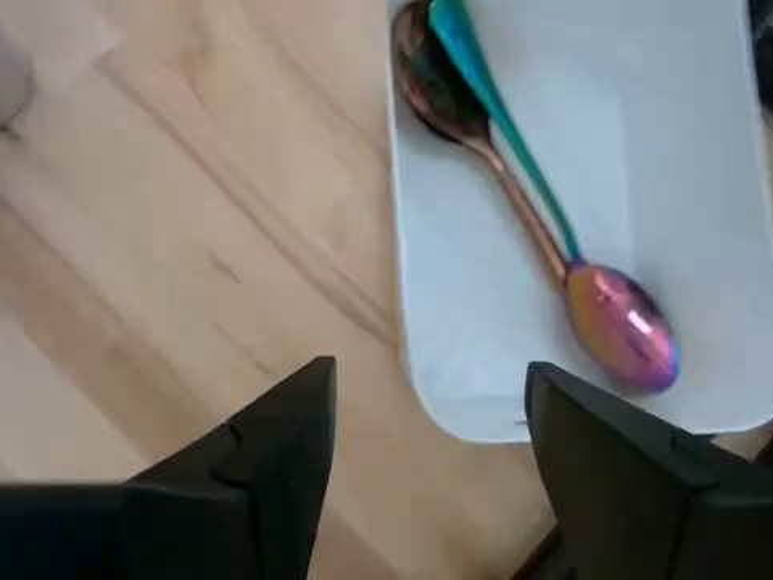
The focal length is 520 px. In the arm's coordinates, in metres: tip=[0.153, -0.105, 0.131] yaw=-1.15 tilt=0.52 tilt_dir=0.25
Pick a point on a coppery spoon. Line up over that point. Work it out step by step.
Coppery spoon: at (611, 314)
Where the gripper would land: (377, 378)
Error right in the picture ≈ 0.101 m
Error up in the picture ≈ 0.028 m
Picture right, in the arm's axes = (cos(yaw), sin(yaw)) = (cos(-1.15), sin(-1.15)) = (0.408, -0.913)
Picture up, in the arm's axes = (-sin(yaw), cos(yaw)) = (0.913, 0.408)
Move = error right × picture right + error up × picture up = 0.101 × (0.408, -0.913) + 0.028 × (0.913, 0.408) = (0.067, -0.081) m
Target = tip + move = (0.153, -0.105) + (0.067, -0.081) = (0.220, -0.186) m
Distance to move = √(0.067² + (-0.081)²) = 0.105 m
Already lined up (within 0.02 m)? 0.105 ≥ 0.02, so no
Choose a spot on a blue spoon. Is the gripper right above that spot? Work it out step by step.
Blue spoon: at (501, 126)
Where the gripper would land: (377, 378)
Error right in the picture ≈ 0.059 m
Error up in the picture ≈ 0.122 m
Picture right, in the arm's axes = (cos(yaw), sin(yaw)) = (cos(-1.15), sin(-1.15)) = (0.408, -0.913)
Picture up, in the arm's axes = (-sin(yaw), cos(yaw)) = (0.913, 0.408)
Move = error right × picture right + error up × picture up = 0.059 × (0.408, -0.913) + 0.122 × (0.913, 0.408) = (0.135, -0.004) m
Target = tip + move = (0.153, -0.105) + (0.135, -0.004) = (0.288, -0.109) m
Distance to move = √(0.135² + (-0.004)²) = 0.135 m
Lined up (within 0.02 m)? 0.135 ≥ 0.02, so no
